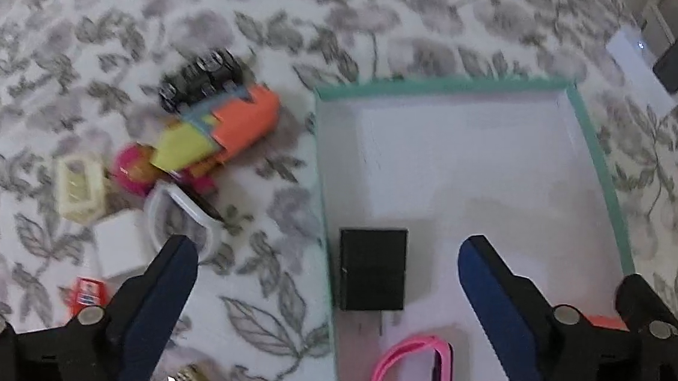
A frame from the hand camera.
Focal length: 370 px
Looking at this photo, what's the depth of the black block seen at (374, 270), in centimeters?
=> 20.6 cm
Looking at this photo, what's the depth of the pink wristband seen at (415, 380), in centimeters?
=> 19.5 cm
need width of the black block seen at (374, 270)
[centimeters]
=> 3.9 cm
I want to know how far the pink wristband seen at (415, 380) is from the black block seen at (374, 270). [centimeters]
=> 8.3 cm
